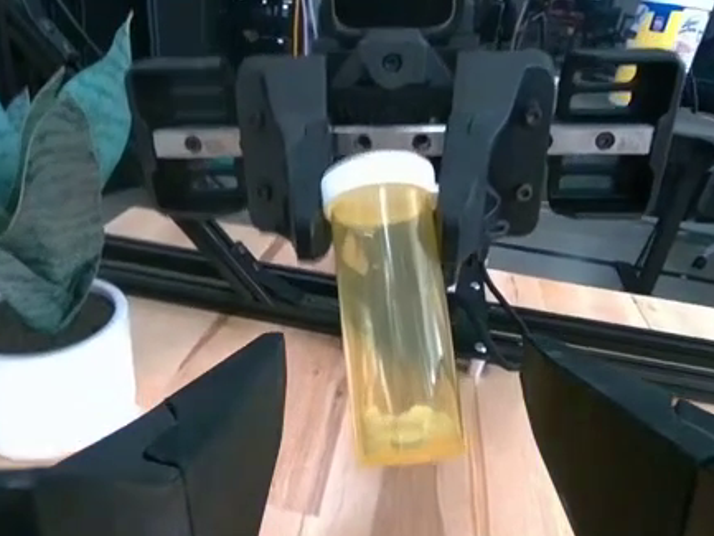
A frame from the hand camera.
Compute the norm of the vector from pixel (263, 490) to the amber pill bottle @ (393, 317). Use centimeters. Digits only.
4.2

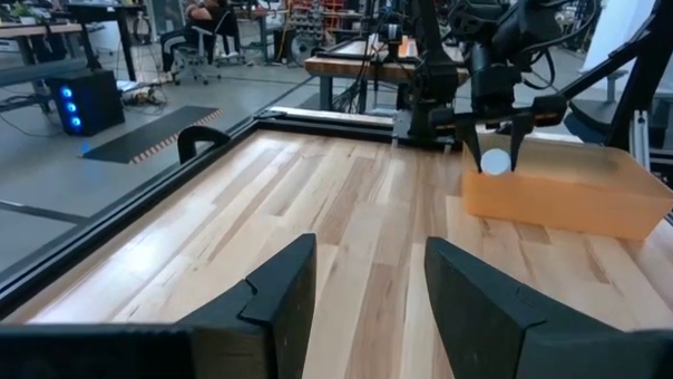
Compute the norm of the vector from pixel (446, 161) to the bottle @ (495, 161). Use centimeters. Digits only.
20.8

